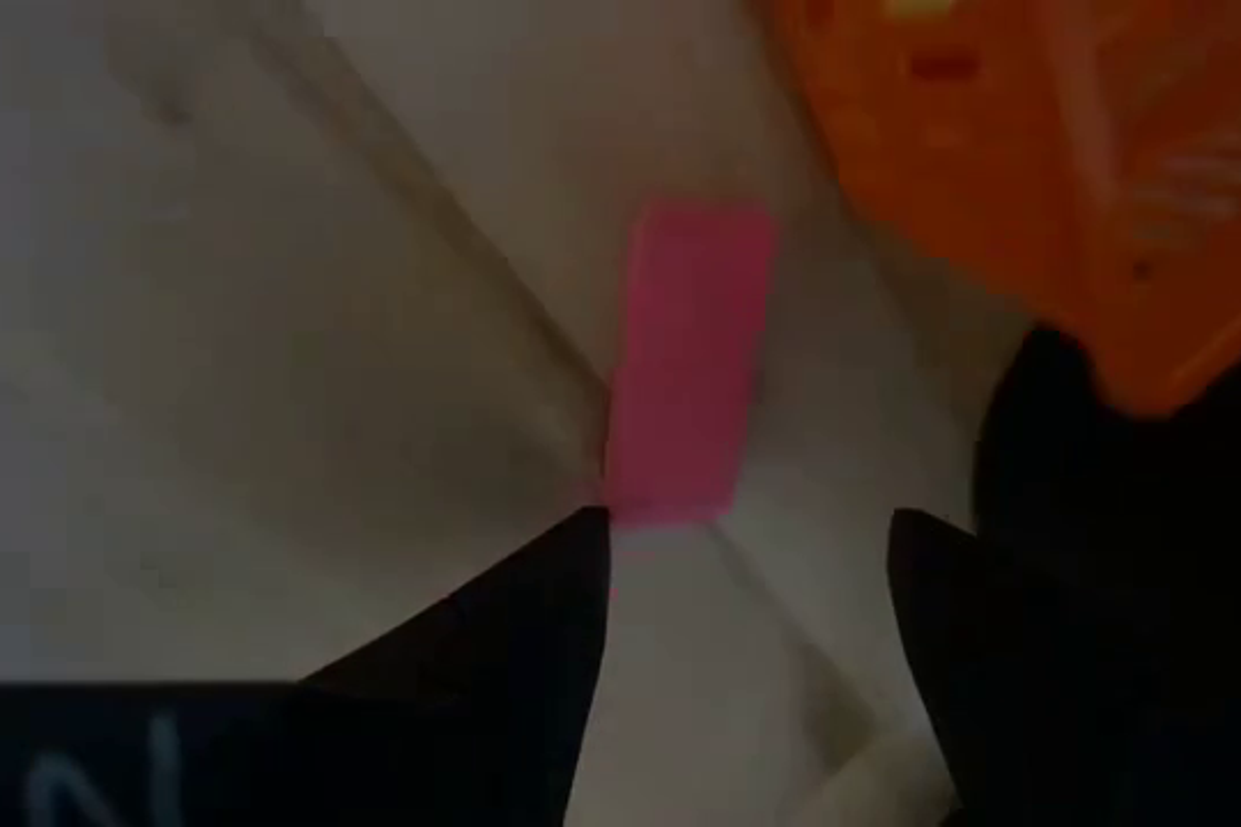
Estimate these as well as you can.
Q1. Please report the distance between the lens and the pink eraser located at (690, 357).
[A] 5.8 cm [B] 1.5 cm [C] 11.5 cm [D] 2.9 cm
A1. C

